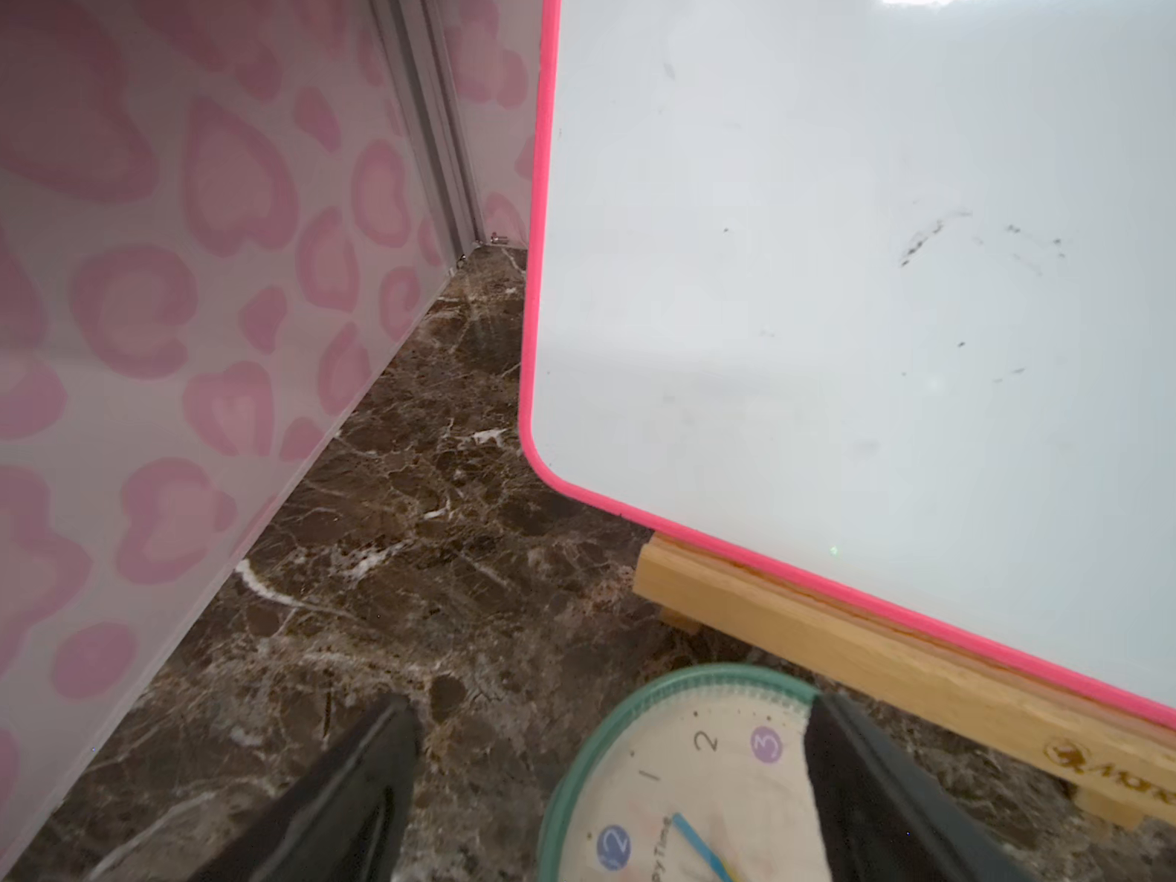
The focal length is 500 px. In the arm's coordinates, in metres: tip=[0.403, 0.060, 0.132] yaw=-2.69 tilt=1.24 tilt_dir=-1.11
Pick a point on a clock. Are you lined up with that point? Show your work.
Clock: at (685, 809)
Spot straight below the gripper: (624, 810)
Gap right in the picture: about 0.019 m
Gap up in the picture: about 0.000 m
Picture right, in the arm's axes = (cos(yaw), sin(yaw)) = (cos(-2.69), sin(-2.69)) = (-0.900, -0.436)
Picture up, in the arm's axes = (-sin(yaw), cos(yaw)) = (0.436, -0.900)
Move = gap right * picture right + gap up * picture up = 0.019 * (-0.900, -0.436) + 0.000 * (0.436, -0.900) = (-0.017, -0.008) m
Goal = tip + move = (0.403, 0.060) + (-0.017, -0.008) = (0.386, 0.052) m
Length of the move = sqrt((-0.017)^2 + (-0.008)^2) = 0.019 m
Lined up (within 0.02 m)? 0.019 < 0.02, so yes
